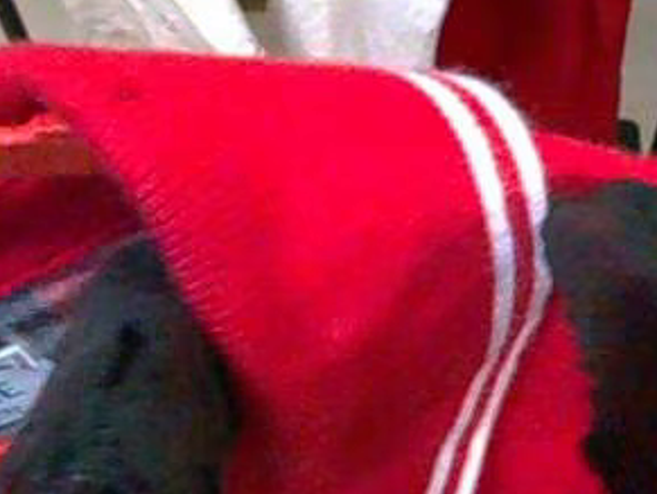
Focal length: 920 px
How far is pixel [454, 474] from where the picture was taken? Answer: 12.4 cm
How far is pixel [348, 23] from where the picture was taken? Answer: 77.9 cm
How far is pixel [452, 427] from where the picture was taken? Answer: 11.6 cm
How far is pixel [454, 242] from where the picture was taken? Answer: 9.4 cm
How far is pixel [21, 138] from where the picture was taken? Answer: 8.5 cm
How far is pixel [511, 262] from where the picture was taken? Answer: 9.7 cm
